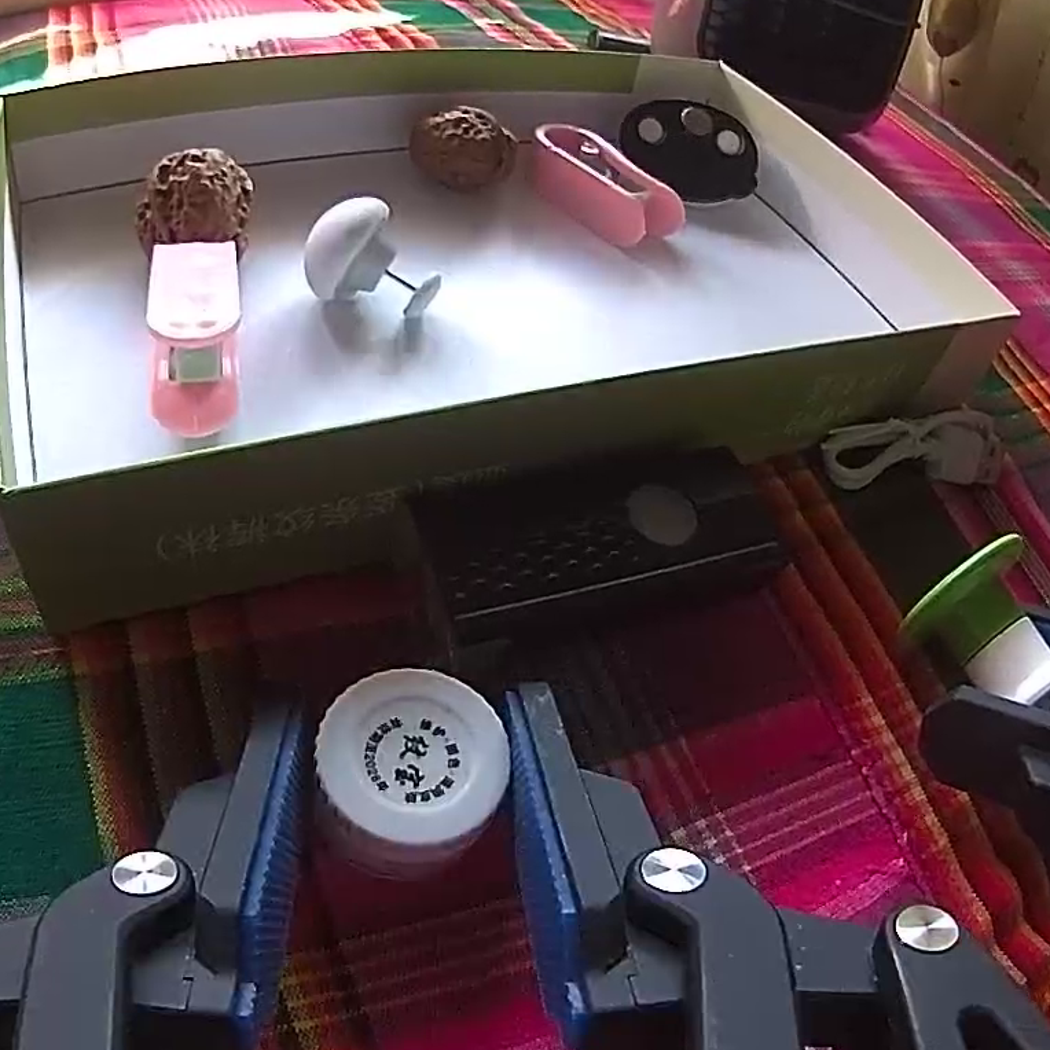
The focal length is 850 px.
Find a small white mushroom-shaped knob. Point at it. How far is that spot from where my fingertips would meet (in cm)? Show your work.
Where the fingertips would meet: pixel (399, 716), depth ~ 13.1 cm
Small white mushroom-shaped knob: pixel (344, 253), depth ~ 17.8 cm
Forward = object depth - fingertip depth = 17.8 - 13.1 = 4.7 cm
Right of the fingertips ~ -1.2 cm
Down from the fingertips ~ -8.7 cm
Total distance = sqrt(forward**2 + right**2 + down**2) = sqrt(4.7**2 + (-1.2)**2 + (-8.7)**2) = 10.0 cm
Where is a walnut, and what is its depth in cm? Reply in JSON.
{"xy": [198, 191], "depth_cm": 17.7}
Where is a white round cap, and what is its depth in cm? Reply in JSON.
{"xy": [412, 755], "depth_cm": 11.0}
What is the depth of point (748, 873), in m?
0.12
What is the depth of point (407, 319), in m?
0.19
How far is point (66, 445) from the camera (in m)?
0.16
